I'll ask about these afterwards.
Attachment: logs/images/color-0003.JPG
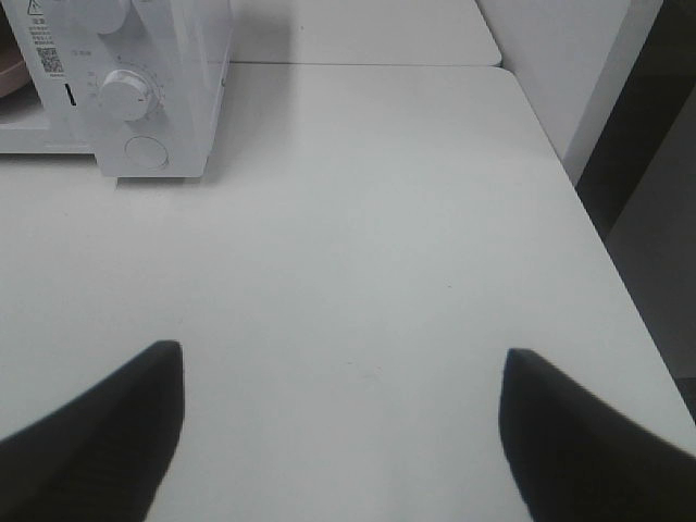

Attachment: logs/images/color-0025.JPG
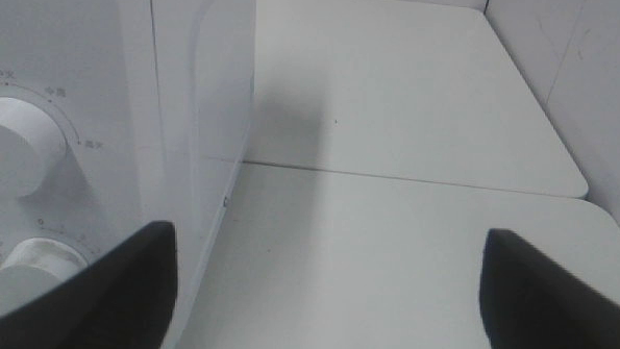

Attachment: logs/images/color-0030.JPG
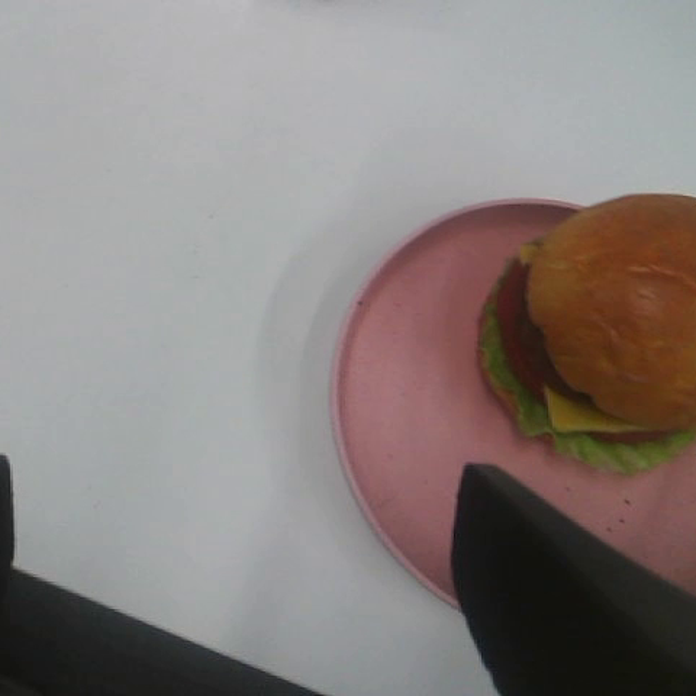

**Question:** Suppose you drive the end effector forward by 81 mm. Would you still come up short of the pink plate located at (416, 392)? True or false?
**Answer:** true

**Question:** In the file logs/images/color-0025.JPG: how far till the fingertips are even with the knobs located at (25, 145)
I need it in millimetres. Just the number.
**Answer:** 82

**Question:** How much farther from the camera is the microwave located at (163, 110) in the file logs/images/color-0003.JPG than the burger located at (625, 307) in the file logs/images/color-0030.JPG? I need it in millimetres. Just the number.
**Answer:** 179

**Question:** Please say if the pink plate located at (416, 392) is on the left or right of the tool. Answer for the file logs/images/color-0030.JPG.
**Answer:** right

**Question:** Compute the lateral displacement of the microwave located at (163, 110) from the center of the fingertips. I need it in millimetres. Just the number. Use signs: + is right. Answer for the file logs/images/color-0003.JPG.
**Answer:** -144

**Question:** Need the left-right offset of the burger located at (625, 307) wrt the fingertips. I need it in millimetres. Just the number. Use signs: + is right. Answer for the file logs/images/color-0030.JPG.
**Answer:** +144

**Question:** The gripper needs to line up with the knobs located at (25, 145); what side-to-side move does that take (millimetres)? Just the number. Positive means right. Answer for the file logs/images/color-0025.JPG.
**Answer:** -113

